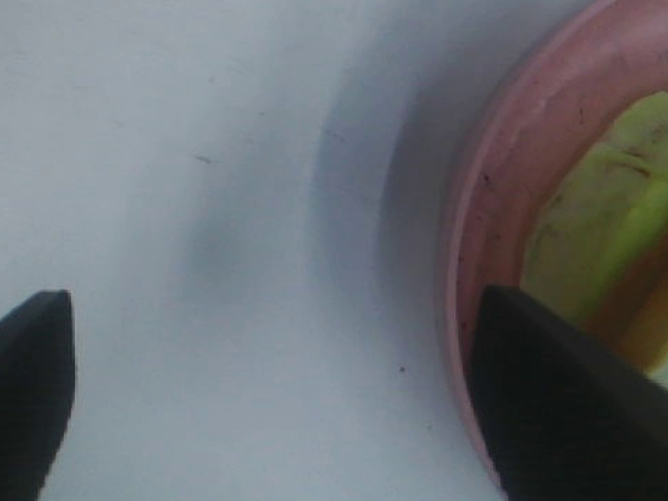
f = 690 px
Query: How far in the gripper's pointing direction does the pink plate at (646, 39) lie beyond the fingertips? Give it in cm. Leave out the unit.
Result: 12.4
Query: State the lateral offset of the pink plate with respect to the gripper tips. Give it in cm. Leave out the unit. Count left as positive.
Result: -12.4
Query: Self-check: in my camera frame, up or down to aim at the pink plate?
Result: up
